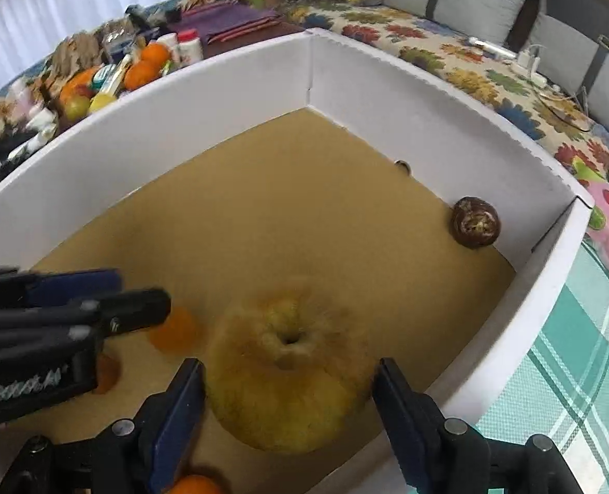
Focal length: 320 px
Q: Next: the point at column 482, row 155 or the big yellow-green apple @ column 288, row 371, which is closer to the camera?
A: the big yellow-green apple @ column 288, row 371
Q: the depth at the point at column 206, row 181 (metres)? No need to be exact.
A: 0.28 metres
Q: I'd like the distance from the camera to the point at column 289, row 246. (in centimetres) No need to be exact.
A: 24 centimetres
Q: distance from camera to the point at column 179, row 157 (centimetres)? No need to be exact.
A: 29 centimetres
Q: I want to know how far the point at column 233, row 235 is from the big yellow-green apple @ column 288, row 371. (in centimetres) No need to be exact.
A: 17 centimetres
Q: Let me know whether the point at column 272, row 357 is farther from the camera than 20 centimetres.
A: no
